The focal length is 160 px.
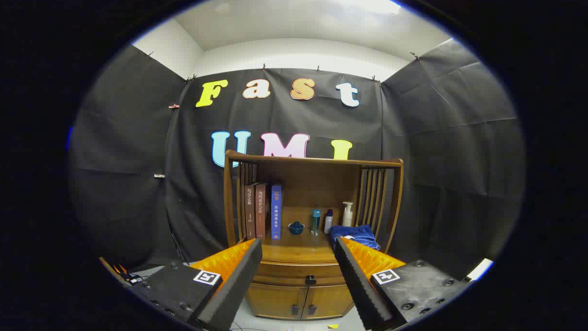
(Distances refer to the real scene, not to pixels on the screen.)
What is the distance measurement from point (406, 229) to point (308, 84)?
1498 millimetres

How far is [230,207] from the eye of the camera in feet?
1.415

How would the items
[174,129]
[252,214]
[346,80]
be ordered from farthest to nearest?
[346,80], [174,129], [252,214]

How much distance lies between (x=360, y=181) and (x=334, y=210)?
0.213 meters

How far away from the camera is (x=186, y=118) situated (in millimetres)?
1111

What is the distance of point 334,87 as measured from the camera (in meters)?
1.203

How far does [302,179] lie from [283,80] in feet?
3.349

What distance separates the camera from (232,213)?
44.2cm

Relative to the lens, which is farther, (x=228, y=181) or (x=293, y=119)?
(x=293, y=119)

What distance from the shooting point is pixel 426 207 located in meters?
0.688

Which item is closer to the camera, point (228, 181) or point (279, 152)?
point (228, 181)

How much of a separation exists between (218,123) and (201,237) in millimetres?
1086

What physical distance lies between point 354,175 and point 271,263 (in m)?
0.608

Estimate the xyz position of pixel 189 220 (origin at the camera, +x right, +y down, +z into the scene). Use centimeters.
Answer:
(-89.4, 51.3, 104.2)

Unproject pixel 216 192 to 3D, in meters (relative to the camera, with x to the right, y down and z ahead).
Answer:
(-0.573, 0.220, 1.053)

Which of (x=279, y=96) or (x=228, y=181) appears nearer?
(x=228, y=181)

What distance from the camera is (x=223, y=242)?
41.46 inches

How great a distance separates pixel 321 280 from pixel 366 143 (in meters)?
1.093

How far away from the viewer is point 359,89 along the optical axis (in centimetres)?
121.5

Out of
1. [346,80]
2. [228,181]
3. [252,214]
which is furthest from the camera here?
[346,80]

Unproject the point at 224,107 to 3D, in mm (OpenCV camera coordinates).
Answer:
(-569, -547, 1135)

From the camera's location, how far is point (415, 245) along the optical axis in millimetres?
668

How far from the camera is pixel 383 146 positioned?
1.136 metres
